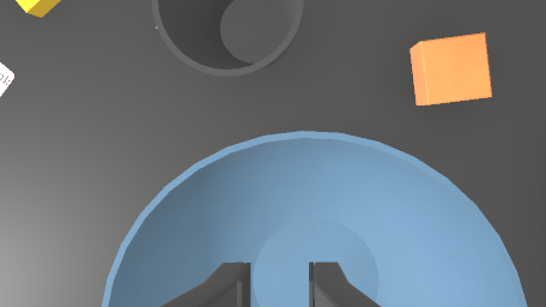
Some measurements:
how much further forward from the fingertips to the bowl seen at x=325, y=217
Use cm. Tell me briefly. Something like 13.3 cm.
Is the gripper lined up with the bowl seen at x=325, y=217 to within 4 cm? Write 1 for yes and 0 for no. 1
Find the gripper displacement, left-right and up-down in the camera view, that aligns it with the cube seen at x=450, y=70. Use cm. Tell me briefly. You'd go 8.5 cm right and 8.3 cm up.
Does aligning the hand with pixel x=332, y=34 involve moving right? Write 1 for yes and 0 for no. 1
